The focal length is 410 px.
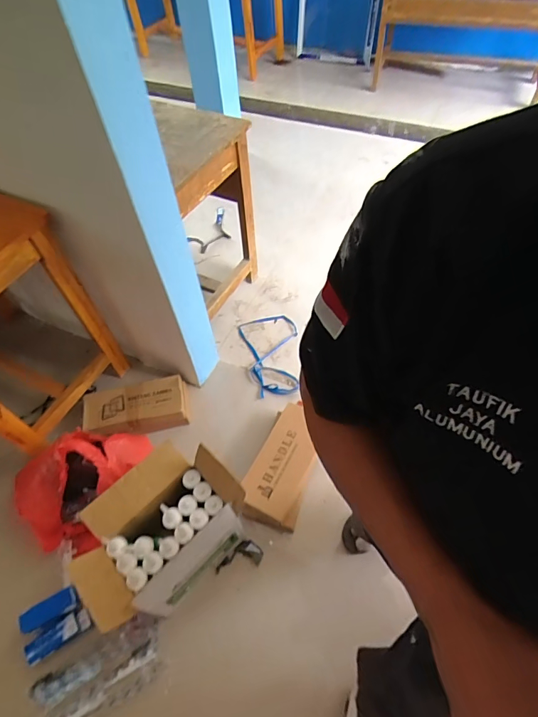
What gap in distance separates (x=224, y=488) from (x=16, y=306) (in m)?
1.368

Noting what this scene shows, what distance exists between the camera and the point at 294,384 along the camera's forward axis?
158.9 centimetres

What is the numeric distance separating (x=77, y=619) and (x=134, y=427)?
571 mm

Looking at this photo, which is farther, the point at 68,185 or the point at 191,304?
the point at 191,304

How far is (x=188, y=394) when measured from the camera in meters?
1.523

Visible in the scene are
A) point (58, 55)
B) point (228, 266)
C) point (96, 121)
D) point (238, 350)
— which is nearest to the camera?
point (58, 55)

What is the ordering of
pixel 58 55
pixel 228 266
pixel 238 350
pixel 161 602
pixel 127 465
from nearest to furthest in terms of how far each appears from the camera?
pixel 58 55 → pixel 161 602 → pixel 127 465 → pixel 238 350 → pixel 228 266

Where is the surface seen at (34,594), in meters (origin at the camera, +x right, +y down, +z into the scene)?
(-0.694, 0.698, 1.219)

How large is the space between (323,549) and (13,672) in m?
0.925

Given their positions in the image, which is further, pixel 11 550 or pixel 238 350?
pixel 238 350

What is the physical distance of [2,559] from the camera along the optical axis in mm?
1240

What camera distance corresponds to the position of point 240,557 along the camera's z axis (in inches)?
48.72

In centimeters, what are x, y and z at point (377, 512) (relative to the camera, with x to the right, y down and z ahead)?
(10.0, 14.2, 38.0)

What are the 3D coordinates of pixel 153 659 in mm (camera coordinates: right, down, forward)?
(-308, 801, 1096)

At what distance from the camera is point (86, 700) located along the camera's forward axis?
105.3cm

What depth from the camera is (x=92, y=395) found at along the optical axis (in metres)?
1.501

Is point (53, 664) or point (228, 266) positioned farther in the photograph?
point (228, 266)

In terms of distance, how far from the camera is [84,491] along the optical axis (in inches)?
52.08

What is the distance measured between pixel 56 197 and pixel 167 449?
29.16 inches

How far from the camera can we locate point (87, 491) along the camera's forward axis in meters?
1.330

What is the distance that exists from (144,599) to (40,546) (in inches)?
20.41

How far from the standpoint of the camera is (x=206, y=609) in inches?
46.34

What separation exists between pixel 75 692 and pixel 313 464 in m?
0.868
